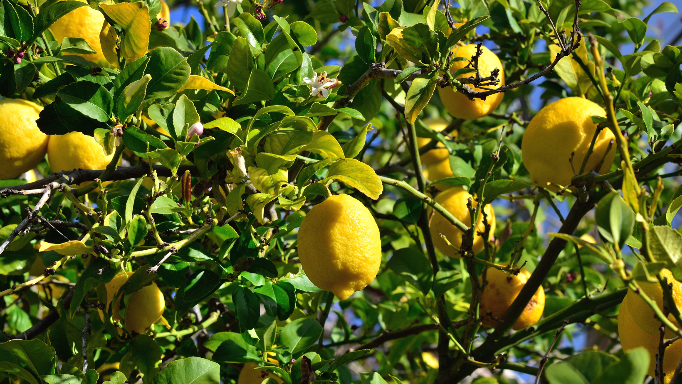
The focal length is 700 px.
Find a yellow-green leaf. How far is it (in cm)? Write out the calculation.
Location: (357, 176)
Edges: (331, 164), (382, 189)
Apparent span = √((382 − 331)² + (189 − 164)²) = 57 px
Physical span ≈ 4.4 cm
Distance = focal length × physical span ÷ apparent span = 700 × 4.4 ÷ 57 = 54.0 cm
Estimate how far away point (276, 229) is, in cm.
62.0
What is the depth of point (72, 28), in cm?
71.8
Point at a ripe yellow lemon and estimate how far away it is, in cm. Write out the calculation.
Location: (340, 245)
Edges: (335, 196), (344, 299)
Apparent span = √((344 − 335)² + (299 − 196)²) = 103 px
Physical span ≈ 8.3 cm
Distance = focal length × physical span ÷ apparent span = 700 × 8.3 ÷ 103 = 56.4 cm
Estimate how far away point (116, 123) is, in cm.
55.0
